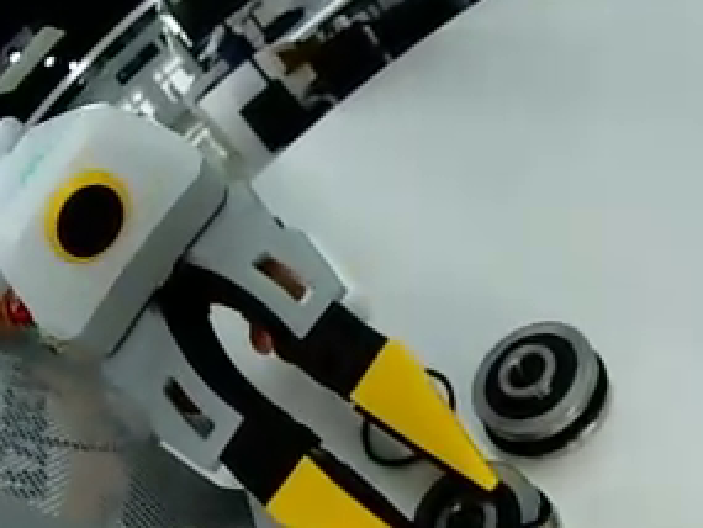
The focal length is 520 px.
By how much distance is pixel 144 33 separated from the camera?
4991 millimetres

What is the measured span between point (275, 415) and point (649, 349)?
0.398ft

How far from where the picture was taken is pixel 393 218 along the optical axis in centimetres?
32.0

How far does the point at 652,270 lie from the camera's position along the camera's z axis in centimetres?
16.7

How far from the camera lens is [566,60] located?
340 millimetres

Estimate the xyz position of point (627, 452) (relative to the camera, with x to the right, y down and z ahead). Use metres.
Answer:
(0.078, 0.056, 0.129)

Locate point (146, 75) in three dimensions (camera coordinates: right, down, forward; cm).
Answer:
(-223.4, -192.8, 494.2)

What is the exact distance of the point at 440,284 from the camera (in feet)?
0.799

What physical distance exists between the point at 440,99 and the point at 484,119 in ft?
0.311

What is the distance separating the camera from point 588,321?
172 mm

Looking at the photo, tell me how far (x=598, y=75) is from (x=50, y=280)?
318 millimetres

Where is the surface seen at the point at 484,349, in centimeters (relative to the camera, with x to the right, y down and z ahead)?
(5.1, 3.3, 19.6)

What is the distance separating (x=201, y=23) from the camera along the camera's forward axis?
11.027 feet

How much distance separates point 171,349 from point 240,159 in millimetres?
4000

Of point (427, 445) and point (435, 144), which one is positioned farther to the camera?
point (435, 144)

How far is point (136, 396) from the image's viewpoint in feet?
0.540

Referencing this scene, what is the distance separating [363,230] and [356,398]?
20.0 centimetres

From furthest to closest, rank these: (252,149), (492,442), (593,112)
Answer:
(252,149), (593,112), (492,442)

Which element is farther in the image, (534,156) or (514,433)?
(534,156)

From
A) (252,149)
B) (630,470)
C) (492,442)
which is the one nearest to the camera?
(630,470)

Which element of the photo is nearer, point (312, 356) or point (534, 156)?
point (312, 356)

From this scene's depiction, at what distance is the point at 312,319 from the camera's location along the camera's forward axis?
156 mm

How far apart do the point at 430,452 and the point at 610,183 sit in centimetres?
15.4
